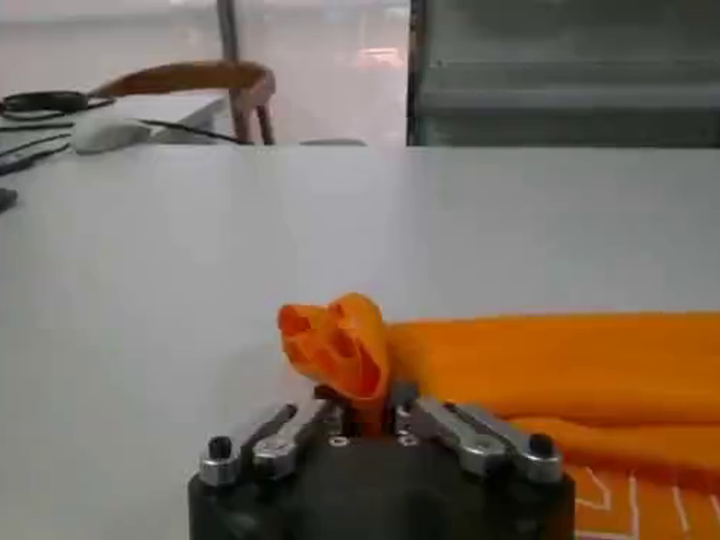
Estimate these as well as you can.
| lens-to-pixel [691, 200] distance | 15.8 inches. |
| depth of pixel [38, 452] | 8.0 inches. |
| depth order pixel [134, 335] vs pixel [613, 455] - farther | Pixel [134, 335]. |
| distance pixel [173, 420] to pixel [96, 487] | 1.6 inches. |
| pixel [279, 383] camera distance | 9.3 inches. |
| depth at pixel [96, 487] | 7.4 inches. |
| measured depth of pixel [173, 420] | 8.5 inches. |
